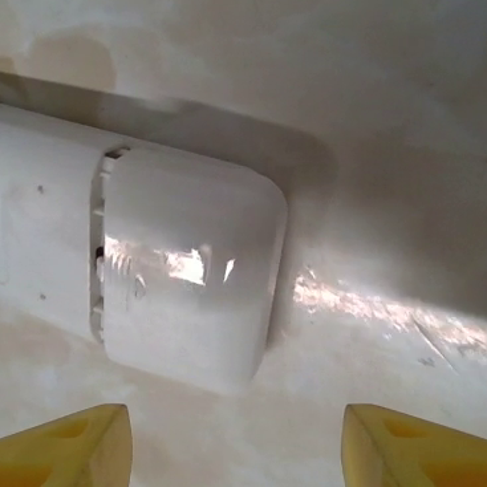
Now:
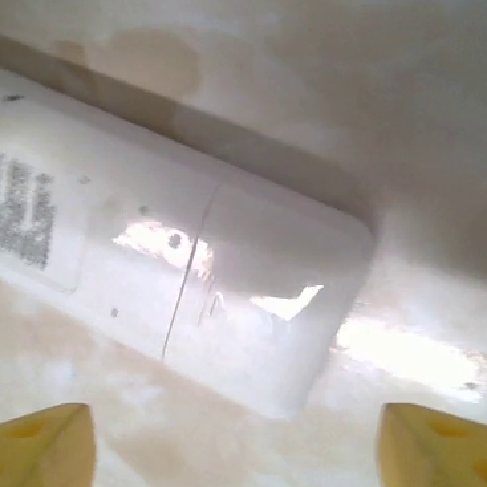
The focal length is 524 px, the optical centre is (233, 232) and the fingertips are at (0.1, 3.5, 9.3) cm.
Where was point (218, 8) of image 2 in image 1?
[117, 2]
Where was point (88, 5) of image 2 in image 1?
[7, 18]
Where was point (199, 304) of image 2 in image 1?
[123, 288]
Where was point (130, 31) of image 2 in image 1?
[47, 36]
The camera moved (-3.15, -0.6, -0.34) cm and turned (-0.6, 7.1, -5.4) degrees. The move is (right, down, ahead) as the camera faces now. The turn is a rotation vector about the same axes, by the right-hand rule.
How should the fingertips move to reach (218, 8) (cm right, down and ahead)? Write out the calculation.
In image 1: (117, 2)
Lens distortion: small
Without the rotation = (117, 2) rotated by (0.6, -7.1, 5.4) degrees = (70, -26)
Parallax in x = 70 - 218 = -148 px
Pixels from centre = 70 - 233 = -163 px
Depth = (focal length · move right - pixels from centre · move ahead) / parallax = (524 · (-3.15) - (-163) · (-0.34)) / (-148) = (-1650.6 - 55.42) / (-148) = -1706.02 / (-148) = 11.5 cm
Right of the camera = (x - centre x) · depth / focal length = (218 - 233) · 11.5 / 524 = -0.3 cm
Down from the camera = (y - centre y) · depth / focal length = (8 - 232) · 11.5 / 524 = -4.9 cm
Offset = (right, down, depth) - fingertips = (-0.3, -4.9, 11.5) - (0.1, 3.5, 9.3) = (-0.4, -8.4, 2.2) cm
Between the fingers? no
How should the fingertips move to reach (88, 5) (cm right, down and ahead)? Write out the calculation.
In image 1: (7, 18)
Lens distortion: small
Without the rotation = (7, 18) rotated by (0.6, -7.1, 5.4) degrees = (-52, -27)
Parallax in x = -52 - 88 = -140 px
Pixels from centre = -52 - 233 = -285 px
Depth = (focal length · move right - pixels from centre · move ahead) / parallax = (524 · (-3.15) - (-285) · (-0.34)) / (-140) = (-1650.6 - 96.9) / (-140) = -1747.5 / (-140) = 12.5 cm
Right of the camera = (x - centre x) · depth / focal length = (88 - 233) · 12.5 / 524 = -3.5 cm
Down from the camera = (y - centre y) · depth / focal length = (5 - 232) · 12.5 / 524 = -5.4 cm
Offset = (right, down, depth) - fingertips = (-3.5, -5.4, 12.5) - (0.1, 3.5, 9.3) = (-3.6, -8.9, 3.2) cm
Between the fingers? no
